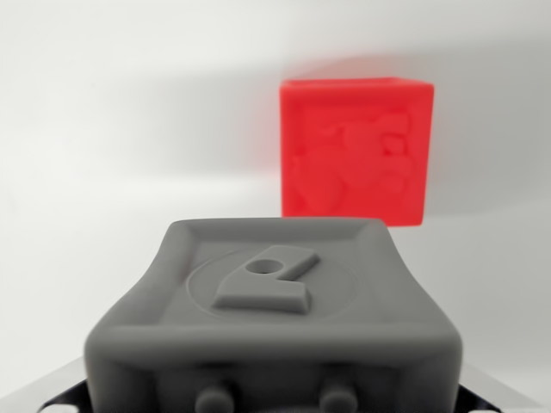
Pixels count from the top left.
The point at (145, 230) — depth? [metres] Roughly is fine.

Its depth is about 0.22 m.

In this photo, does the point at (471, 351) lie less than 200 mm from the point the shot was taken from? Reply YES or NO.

NO

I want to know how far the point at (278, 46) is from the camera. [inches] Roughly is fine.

8 in from the camera.

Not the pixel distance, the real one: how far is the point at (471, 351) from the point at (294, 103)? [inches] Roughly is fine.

7 in or so.

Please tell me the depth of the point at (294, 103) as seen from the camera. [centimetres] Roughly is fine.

Close to 16 cm.

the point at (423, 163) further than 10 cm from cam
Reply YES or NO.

YES

